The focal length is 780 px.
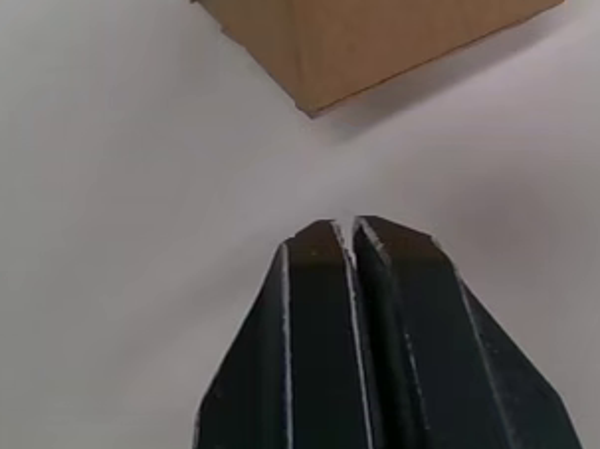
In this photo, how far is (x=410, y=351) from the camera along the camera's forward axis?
67mm

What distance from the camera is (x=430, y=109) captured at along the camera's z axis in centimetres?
19.5

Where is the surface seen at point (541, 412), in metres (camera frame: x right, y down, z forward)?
(0.020, 0.016, 0.065)

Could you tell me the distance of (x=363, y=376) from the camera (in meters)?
0.066

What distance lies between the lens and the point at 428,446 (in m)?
0.061

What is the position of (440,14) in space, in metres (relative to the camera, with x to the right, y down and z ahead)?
(0.031, -0.046, 0.168)

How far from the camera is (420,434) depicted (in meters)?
0.062

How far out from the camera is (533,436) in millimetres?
63

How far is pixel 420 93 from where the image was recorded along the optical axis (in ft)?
0.647

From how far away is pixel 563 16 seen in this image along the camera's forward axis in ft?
0.653

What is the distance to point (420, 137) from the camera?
193 millimetres
